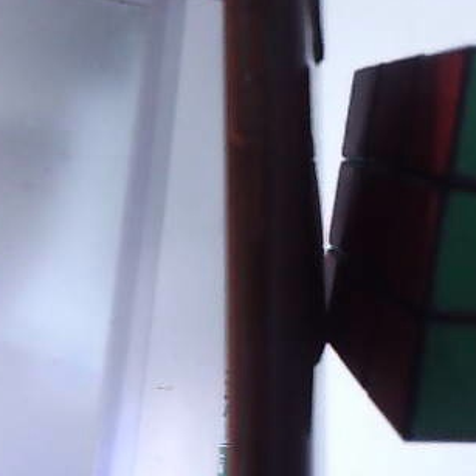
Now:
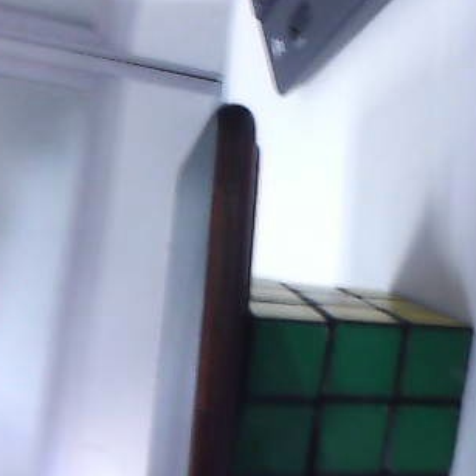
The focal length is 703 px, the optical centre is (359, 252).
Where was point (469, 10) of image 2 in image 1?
out of view
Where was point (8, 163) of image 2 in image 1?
[65, 87]
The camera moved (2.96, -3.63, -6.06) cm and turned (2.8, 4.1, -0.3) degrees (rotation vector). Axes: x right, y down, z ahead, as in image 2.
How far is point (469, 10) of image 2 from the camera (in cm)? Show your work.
Match in image 1: out of view, so can't triangulate
Depth ≈ 20.4 cm
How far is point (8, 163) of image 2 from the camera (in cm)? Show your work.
Match in image 1: (65, 87)
Lens distortion: small
With the camera's turn undone = (65, 87) rotated by (-2.8, -4.1, 0.3) degrees = (8, 116)
Shift in y = 116 − 163 = -47 px
Pixels from centre = 116 − 252 = -136 px
Depth = (focal length × move down − pixels from centre × move ahead) ÷ shift = (703 × (-3.63) − (-136) × (-6.06)) ÷ (-47) = (-2551.89 − 824.16) ÷ (-47) = -3376.05 ÷ (-47) = 71.8 cm
